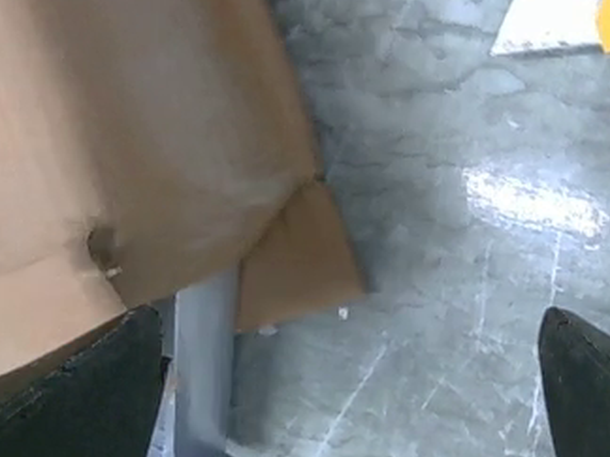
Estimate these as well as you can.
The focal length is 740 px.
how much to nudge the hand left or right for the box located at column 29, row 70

left: 84 mm

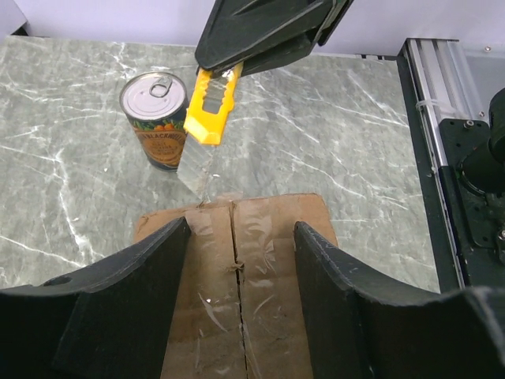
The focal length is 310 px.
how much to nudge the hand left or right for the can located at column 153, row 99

left: 107 mm

